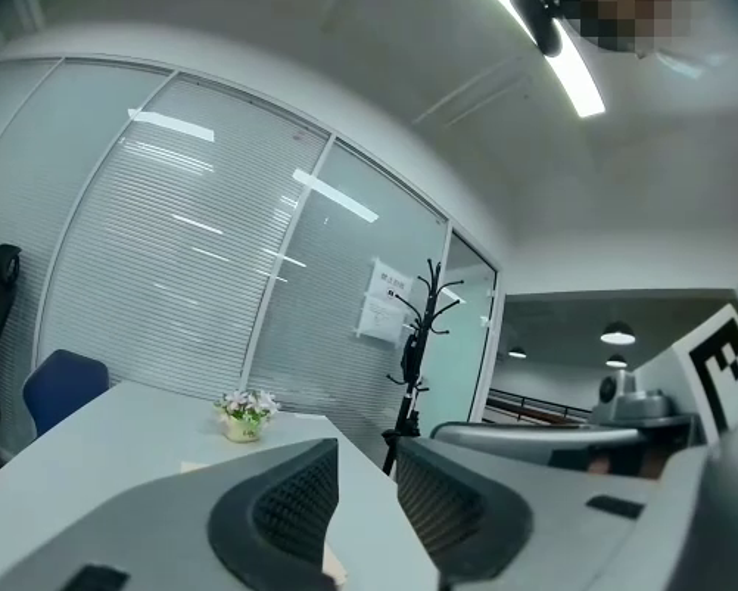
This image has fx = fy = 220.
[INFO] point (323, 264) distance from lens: 1.160m.
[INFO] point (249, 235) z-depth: 0.974m.
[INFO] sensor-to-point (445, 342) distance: 1.692m.
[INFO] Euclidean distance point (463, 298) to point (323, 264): 1.280m.
